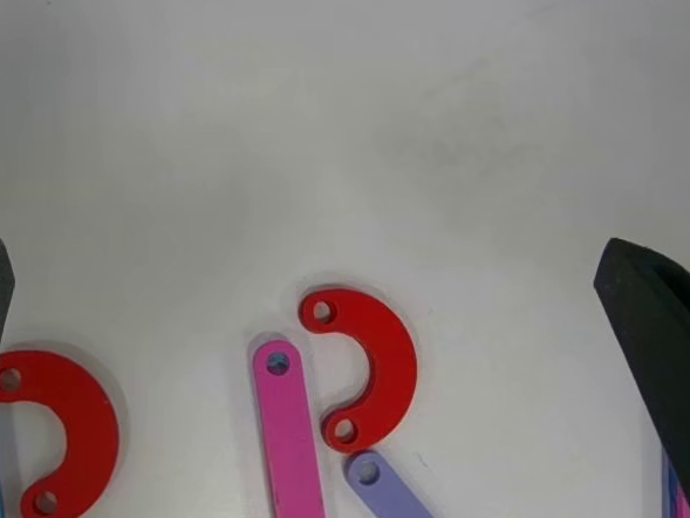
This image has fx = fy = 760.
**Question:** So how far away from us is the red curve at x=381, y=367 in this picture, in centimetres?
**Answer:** 32.0 centimetres.

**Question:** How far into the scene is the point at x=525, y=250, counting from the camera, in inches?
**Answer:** 13.7 inches.

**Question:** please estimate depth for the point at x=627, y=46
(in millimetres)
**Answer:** 371 millimetres.

